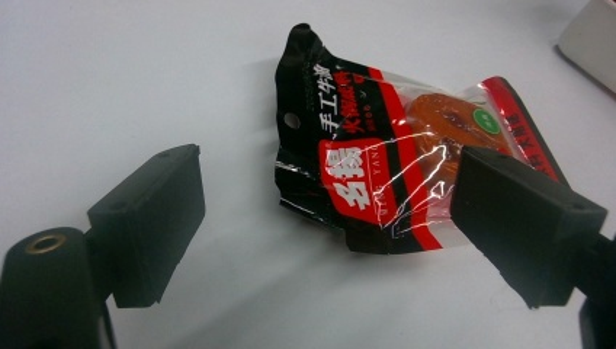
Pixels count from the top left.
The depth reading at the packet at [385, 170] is 14.1 centimetres.
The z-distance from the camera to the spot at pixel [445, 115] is 16.3 centimetres.
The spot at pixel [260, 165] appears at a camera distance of 14.3 centimetres.
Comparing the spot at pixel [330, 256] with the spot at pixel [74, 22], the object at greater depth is the spot at pixel [74, 22].
